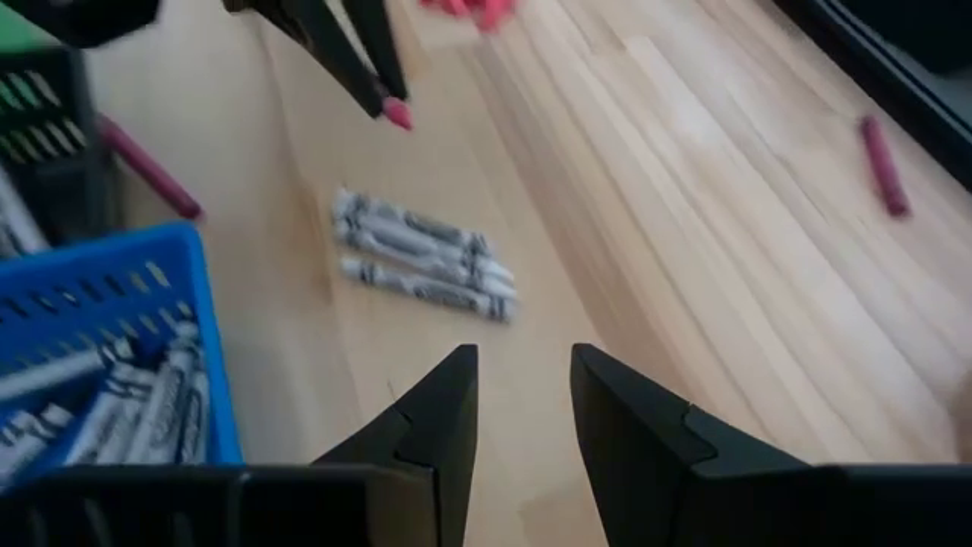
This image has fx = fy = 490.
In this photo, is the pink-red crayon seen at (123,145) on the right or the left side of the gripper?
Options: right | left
left
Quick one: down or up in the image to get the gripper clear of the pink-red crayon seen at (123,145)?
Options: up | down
down
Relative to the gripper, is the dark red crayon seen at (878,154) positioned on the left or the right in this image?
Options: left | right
right
